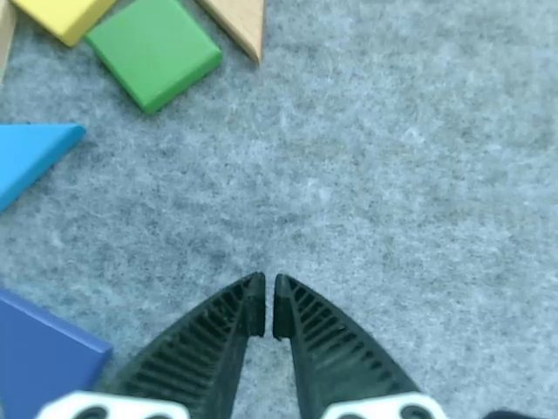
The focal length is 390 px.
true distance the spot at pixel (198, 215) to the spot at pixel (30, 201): 2.3 inches
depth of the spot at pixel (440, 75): 6.0 inches
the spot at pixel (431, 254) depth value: 5.6 inches
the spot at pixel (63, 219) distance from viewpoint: 5.4 inches
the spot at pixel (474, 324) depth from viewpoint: 5.5 inches
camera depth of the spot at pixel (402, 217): 5.7 inches
